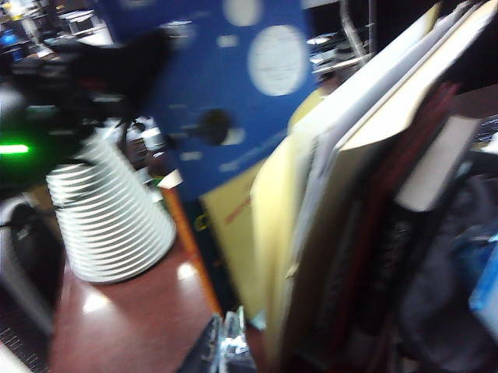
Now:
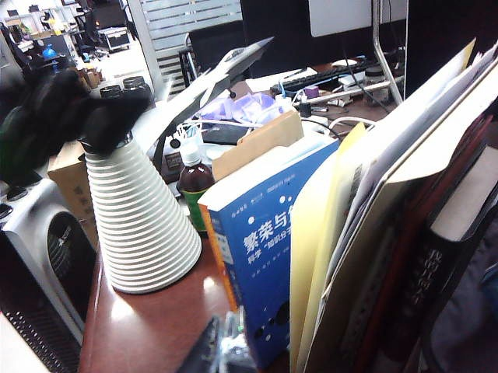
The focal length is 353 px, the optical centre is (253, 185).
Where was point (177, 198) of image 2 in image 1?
[147, 184]
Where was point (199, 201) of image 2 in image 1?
[160, 185]
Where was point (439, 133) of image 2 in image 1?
[398, 96]
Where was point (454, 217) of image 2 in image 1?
[419, 187]
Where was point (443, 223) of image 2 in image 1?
[410, 194]
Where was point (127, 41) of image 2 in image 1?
[91, 26]
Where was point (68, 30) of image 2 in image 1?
[26, 15]
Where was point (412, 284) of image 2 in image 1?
[379, 258]
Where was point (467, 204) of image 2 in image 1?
[432, 174]
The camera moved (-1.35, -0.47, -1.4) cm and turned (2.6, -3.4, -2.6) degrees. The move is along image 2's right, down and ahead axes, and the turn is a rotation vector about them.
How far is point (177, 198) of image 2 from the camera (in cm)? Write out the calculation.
Same point in image 1: (147, 184)
Lens distortion: small
Without the rotation = (147, 184) rotated by (-2.6, 3.4, 2.6) degrees = (169, 196)
Parallax in x = 169 - 177 = -8 px, too small to triangulate
Estimated depth ≈ 74.6 cm
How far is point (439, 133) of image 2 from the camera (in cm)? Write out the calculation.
Same point in image 1: (398, 96)
Lens distortion: small
Without the rotation = (398, 96) rotated by (-2.6, 3.4, 2.6) degrees = (425, 118)
Parallax in y = 118 - 133 = -15 px
Pixels from centre = 118 - 185 = -67 px
Depth = (focal length * move down - pixels from centre * move ahead) / parallax = (353 * (-0.47) - (-67) * (-1.4)) / (-15) = (-165.91 - 93.8) / (-15) = -259.71 / (-15) = 17.3 cm
